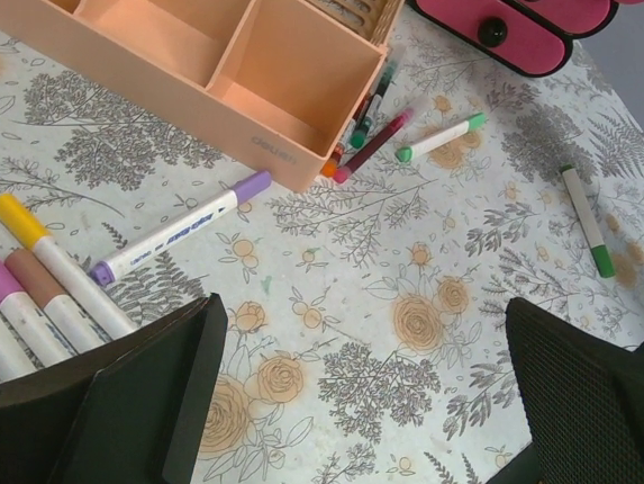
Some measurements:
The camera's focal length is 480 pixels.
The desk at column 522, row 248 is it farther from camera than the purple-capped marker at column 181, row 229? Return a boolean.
True

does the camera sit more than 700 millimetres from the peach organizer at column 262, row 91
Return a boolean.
False

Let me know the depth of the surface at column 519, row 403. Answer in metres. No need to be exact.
0.33 metres.

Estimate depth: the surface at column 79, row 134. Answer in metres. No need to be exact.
0.30 metres.

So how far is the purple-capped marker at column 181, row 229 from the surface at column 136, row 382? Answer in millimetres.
195 millimetres.

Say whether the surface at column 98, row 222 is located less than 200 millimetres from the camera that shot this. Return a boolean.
False

